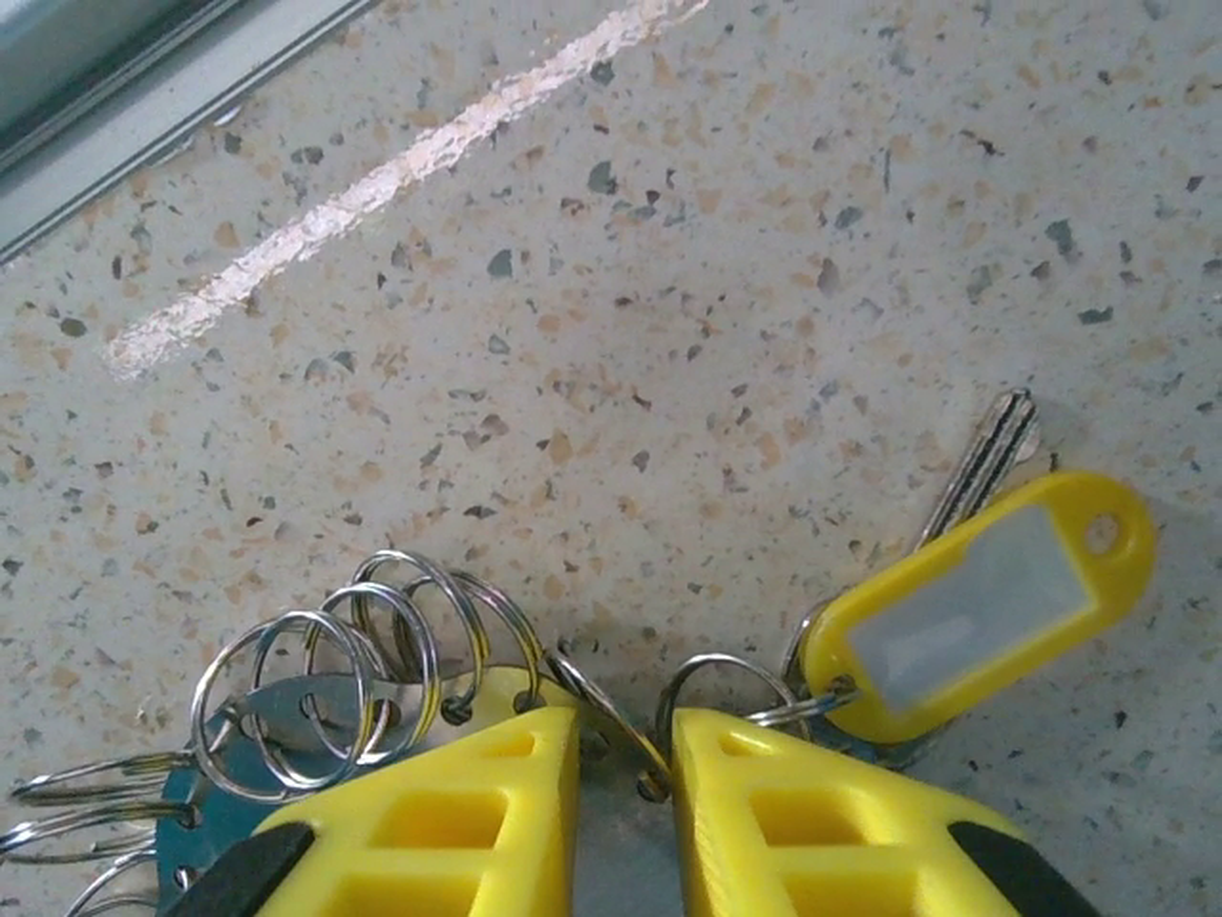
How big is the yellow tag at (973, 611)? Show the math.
True span ~ 4.2 cm
Edges: (858, 681), (1144, 508)
Span in pixels = sqrt((1144 - 858)**2 + (681 - 508)**2) = 334 px
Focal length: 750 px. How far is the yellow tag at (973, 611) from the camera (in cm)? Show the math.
Distance from the camera = focal length * true span / span in pixels = 750 * 4.2 / 334 = 9.4 cm
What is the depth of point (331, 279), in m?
0.10
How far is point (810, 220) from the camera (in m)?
0.09
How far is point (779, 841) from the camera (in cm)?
7.3
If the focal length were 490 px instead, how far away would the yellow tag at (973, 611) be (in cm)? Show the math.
Distance from the camera = focal length * true span / span in pixels = 490 * 4.2 / 334 = 6.2 cm
